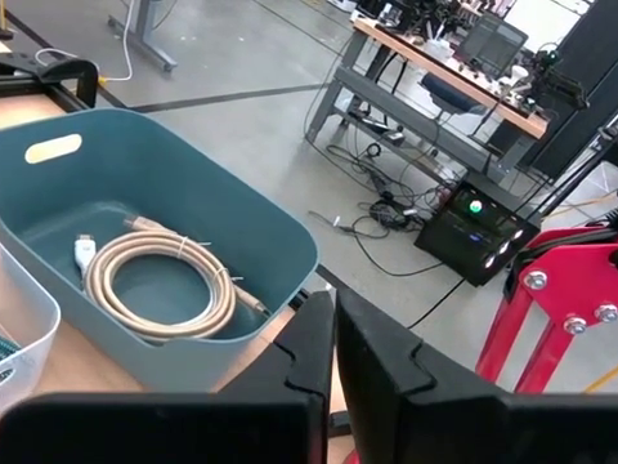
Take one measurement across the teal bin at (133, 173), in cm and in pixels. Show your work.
True size ≈ 28.4 cm
Edge pixels: (10, 127), (257, 333)
Apparent size = sqrt((257 - 10)^2 + (333 - 127)^2) = 322 px
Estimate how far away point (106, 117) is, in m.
0.429
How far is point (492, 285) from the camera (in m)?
2.517
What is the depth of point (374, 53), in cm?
308.6
